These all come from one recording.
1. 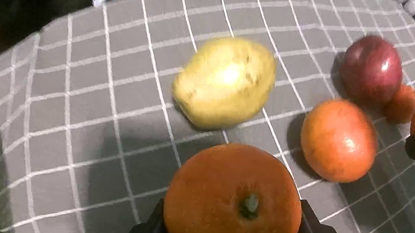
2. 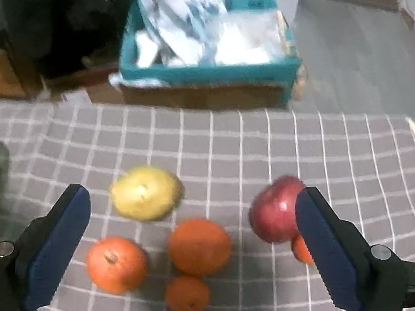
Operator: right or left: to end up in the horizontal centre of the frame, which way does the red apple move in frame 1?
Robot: left
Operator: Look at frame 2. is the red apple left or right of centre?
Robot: right
